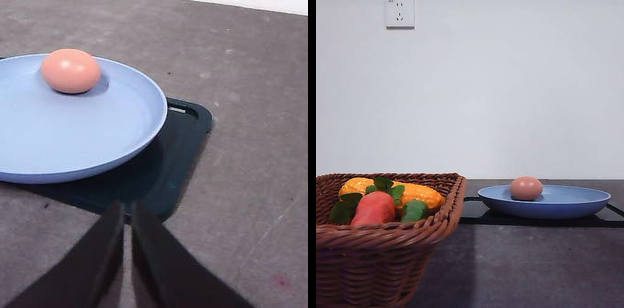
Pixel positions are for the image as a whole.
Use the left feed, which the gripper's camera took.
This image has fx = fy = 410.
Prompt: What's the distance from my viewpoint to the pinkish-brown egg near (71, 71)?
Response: 38.4 centimetres

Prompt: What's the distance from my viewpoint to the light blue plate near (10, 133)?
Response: 34.8 centimetres

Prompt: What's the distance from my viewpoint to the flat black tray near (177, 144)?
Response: 35.2 centimetres

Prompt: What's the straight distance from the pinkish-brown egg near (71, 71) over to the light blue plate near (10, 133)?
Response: 8.2 centimetres

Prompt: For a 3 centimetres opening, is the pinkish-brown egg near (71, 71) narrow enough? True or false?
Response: false

